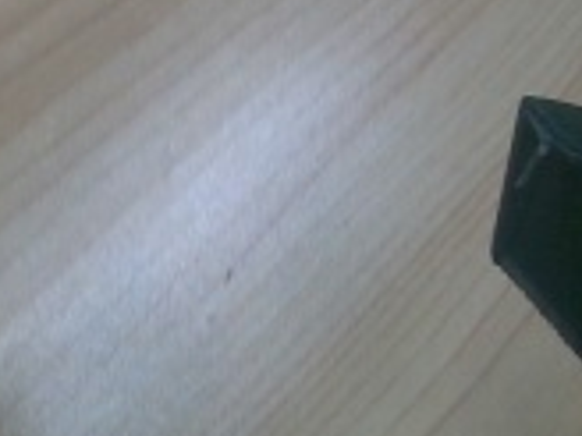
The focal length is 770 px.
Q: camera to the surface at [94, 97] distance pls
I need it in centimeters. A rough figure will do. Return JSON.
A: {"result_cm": 16}
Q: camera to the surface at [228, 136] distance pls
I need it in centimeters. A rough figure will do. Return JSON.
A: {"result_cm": 17}
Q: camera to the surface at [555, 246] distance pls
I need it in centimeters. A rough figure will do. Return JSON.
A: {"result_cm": 10}
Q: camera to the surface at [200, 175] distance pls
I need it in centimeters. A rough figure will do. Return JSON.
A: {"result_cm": 16}
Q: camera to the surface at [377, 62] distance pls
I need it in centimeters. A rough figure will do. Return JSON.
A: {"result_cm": 18}
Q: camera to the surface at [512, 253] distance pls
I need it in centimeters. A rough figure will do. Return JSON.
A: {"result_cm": 11}
